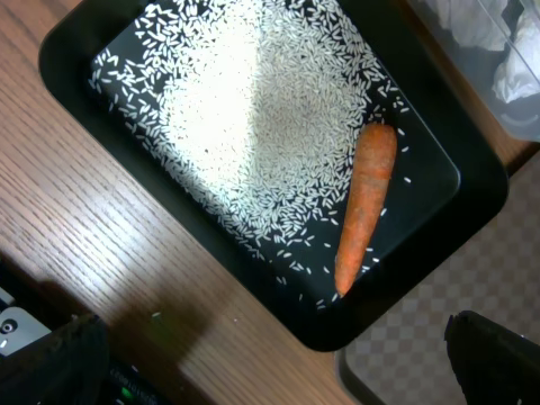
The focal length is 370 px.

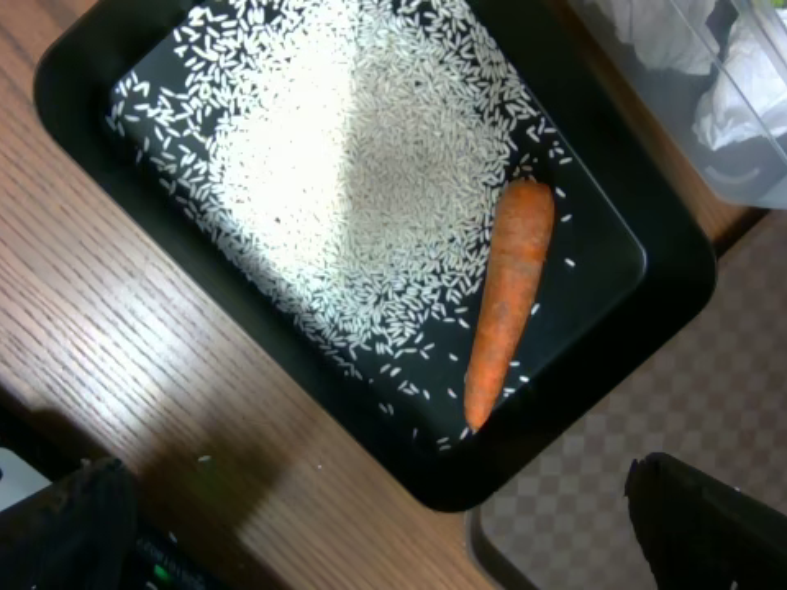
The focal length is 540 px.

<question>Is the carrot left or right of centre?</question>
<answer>right</answer>
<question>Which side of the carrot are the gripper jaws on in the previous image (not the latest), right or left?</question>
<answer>left</answer>
